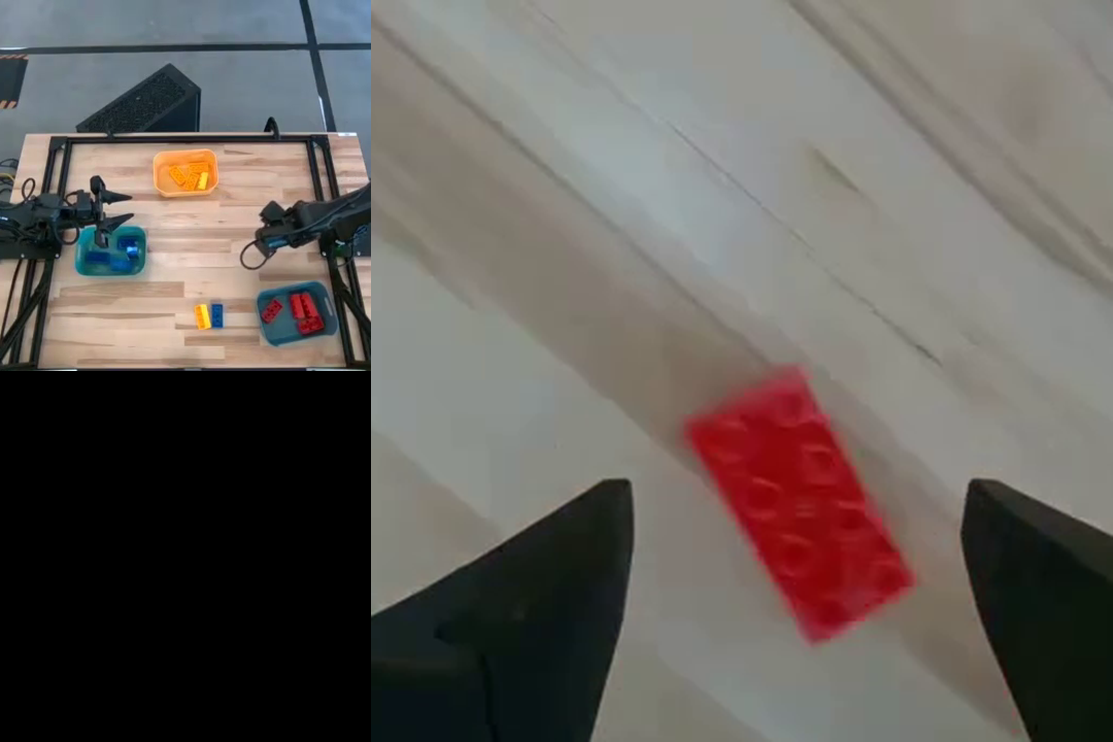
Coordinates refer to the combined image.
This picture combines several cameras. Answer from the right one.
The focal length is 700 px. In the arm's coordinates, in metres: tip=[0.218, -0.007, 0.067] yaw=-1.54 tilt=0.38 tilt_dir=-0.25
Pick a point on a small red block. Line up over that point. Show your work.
Small red block: pixel (798, 534)
Going straight down, the gripper lands at: (753, 473)
Error right in the image ≈ 0.012 m
Error up in the image ≈ -0.015 m
Image right, in the arm's axes = (cos(yaw), sin(yaw)) = (cos(-1.54), sin(-1.54)) = (0.031, -1.000)
Image up, in the arm's axes = (-sin(yaw), cos(yaw)) = (1.000, 0.031)
Move = error right * image right + error up * image up = 0.012 * (0.031, -1.000) + (-0.015) * (1.000, 0.031) = (-0.015, -0.012) m
Target = tip + move = (0.218, -0.007) + (-0.015, -0.012) = (0.203, -0.019) m
Distance to move = sqrt((-0.015)^2 + (-0.012)^2) = 0.019 m
Lined up already (within 0.02 m)? 0.019 < 0.02, so yes
